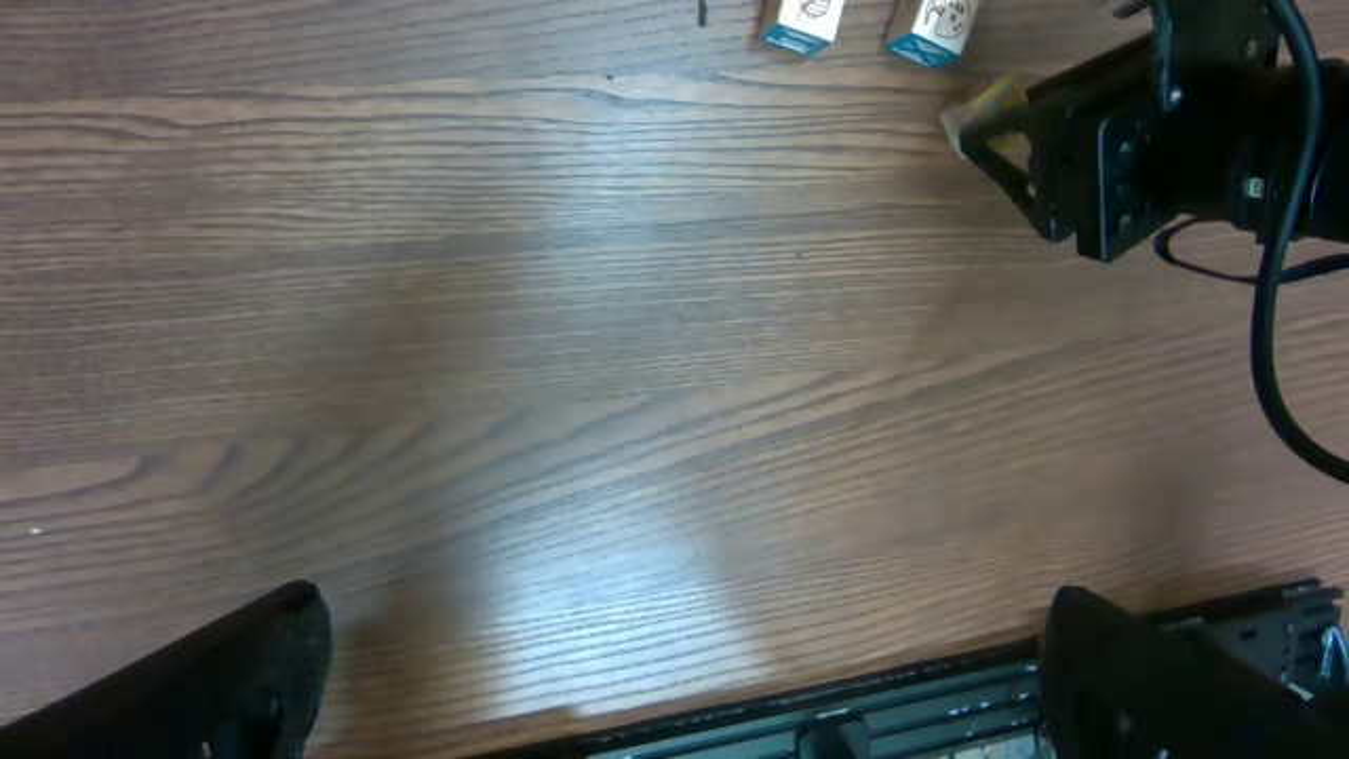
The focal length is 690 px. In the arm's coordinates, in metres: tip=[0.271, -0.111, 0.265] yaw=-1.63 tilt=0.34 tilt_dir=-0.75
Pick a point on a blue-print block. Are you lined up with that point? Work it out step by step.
Blue-print block: at (911, 45)
Going straight down, the gripper lands at: (558, 343)
Gap right in the picture ≈ 0.179 m
Gap up in the picture ≈ 0.153 m
Picture right, in the arm's axes = (cos(yaw), sin(yaw)) = (cos(-1.63), sin(-1.63)) = (-0.059, -0.998)
Picture up, in the arm's axes = (-sin(yaw), cos(yaw)) = (0.998, -0.059)
Move = gap right × picture right + gap up × picture up = 0.179 × (-0.059, -0.998) + 0.153 × (0.998, -0.059) = (0.142, -0.188) m
Goal = tip + move = (0.271, -0.111) + (0.142, -0.188) = (0.413, -0.299) m
Distance to move = √(0.142² + (-0.188)²) = 0.236 m
Lined up (within 0.02 m)? 0.236 ≥ 0.02, so no
